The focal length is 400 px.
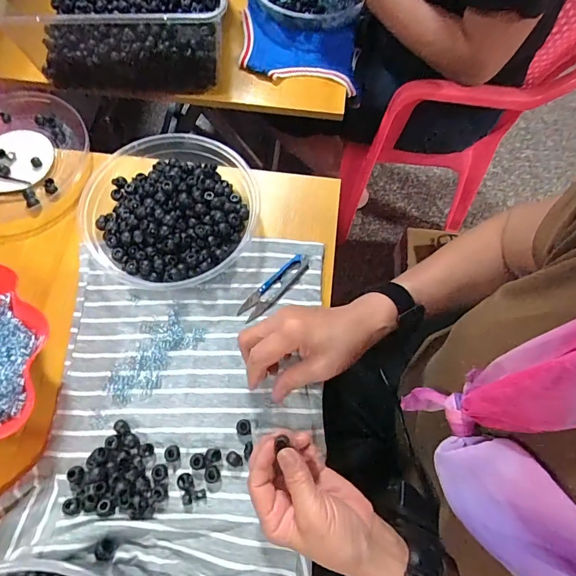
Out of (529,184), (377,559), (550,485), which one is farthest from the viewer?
(529,184)

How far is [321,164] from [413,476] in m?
0.725

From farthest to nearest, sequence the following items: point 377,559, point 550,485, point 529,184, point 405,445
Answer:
point 529,184 > point 405,445 > point 377,559 > point 550,485

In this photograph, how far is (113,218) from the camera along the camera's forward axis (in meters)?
0.477

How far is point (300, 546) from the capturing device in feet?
1.065

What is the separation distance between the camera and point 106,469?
376 mm

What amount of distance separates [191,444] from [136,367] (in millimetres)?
100

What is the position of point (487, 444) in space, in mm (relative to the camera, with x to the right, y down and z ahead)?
(134, 106, 277)

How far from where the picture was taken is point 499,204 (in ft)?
3.872

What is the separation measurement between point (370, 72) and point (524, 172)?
2.477ft

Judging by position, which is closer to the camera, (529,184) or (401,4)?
(401,4)

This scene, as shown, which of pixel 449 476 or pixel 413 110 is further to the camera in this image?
pixel 413 110

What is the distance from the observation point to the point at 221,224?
1.522 ft

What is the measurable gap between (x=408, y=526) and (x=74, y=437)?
33.0 centimetres

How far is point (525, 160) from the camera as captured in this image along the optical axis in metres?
1.246

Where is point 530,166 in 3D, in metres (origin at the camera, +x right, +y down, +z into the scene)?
(0.721, -0.364, 1.238)

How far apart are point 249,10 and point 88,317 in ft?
1.850

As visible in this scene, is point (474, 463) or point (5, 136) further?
point (5, 136)

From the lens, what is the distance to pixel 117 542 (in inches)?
14.29

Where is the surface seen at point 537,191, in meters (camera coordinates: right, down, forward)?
(0.723, -0.280, 1.206)

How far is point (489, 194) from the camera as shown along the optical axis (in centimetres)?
119.4

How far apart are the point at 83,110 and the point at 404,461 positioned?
1180 millimetres

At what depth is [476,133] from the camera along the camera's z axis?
78.8cm
